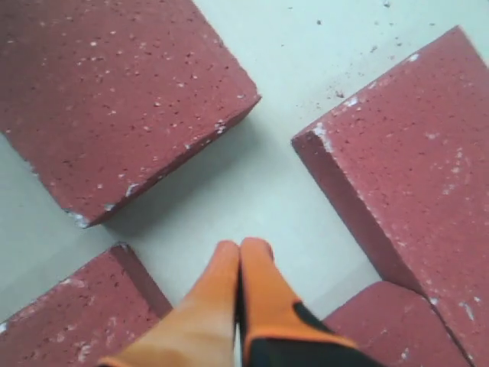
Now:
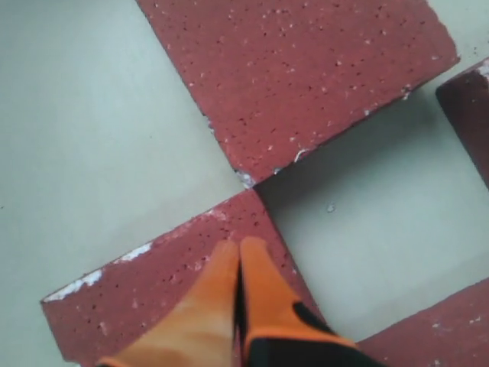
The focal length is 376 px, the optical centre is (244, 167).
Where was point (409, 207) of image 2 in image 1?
[280, 243]
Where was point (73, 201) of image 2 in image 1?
out of view
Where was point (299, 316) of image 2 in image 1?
on the gripper
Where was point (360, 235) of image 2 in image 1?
hidden
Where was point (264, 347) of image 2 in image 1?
on the gripper
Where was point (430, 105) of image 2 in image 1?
[288, 151]
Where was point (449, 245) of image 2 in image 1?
[315, 273]
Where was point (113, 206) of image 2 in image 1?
out of view
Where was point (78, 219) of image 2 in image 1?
out of view
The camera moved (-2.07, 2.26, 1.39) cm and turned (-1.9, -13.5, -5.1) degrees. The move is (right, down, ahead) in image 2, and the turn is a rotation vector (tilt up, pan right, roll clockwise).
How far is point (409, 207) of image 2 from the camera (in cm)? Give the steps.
Same point in image 1: (280, 243)
Lens distortion: small
Without the rotation = (280, 243) rotated by (1.9, 13.5, 5.1) degrees = (366, 241)
Parallax in x = 366 − 409 = -43 px
Pixels from centre = 366 − 244 = 122 px
Depth = (focal length × move right − pixels from centre × move ahead) ÷ parallax = (376 × (-2.07) − 122 × 1.39) ÷ (-43) = (-778.32 − 169.58) ÷ (-43) = -947.9 ÷ (-43) = 22.0 cm
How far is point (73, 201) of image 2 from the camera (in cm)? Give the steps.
Same point in image 1: out of view, so can't triangulate
Depth ≈ 23.8 cm
